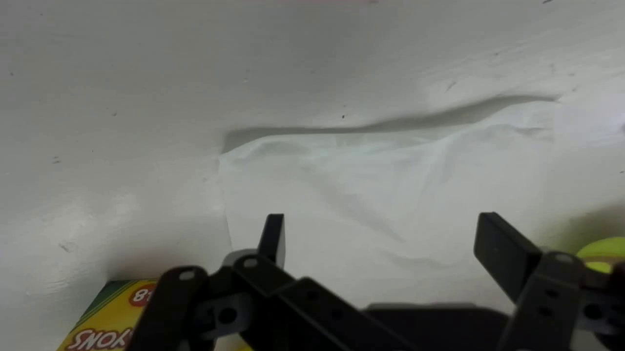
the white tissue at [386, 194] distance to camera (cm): 23.0
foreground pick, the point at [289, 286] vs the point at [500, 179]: point at [289, 286]
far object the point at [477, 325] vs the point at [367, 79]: point at [367, 79]
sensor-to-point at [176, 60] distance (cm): 19.5
